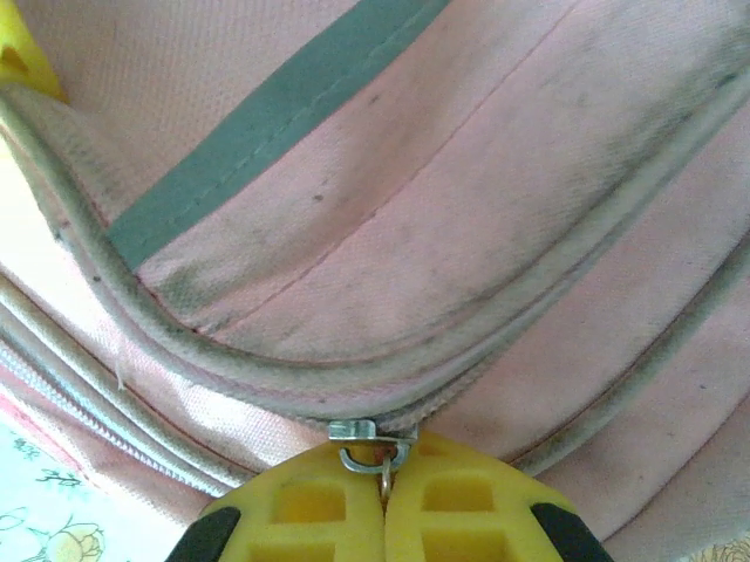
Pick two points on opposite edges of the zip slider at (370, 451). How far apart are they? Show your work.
True span ≈ 1.3 cm
Edge pixels: (329, 432), (400, 466)
Span in pixels = √((400 - 329)² + (466 - 432)²) = 79 px
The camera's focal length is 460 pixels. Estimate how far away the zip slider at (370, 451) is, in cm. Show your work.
Distance from the camera = focal length · true span / span in pixels = 460 · 1.3 / 79 = 7.6 cm
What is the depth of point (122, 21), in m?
0.108
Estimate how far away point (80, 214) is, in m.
0.086
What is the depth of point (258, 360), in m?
0.076
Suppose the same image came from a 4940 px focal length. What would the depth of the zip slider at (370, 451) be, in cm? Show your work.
Distance from the camera = focal length · true span / span in pixels = 4940 · 1.3 / 79 = 81.3 cm
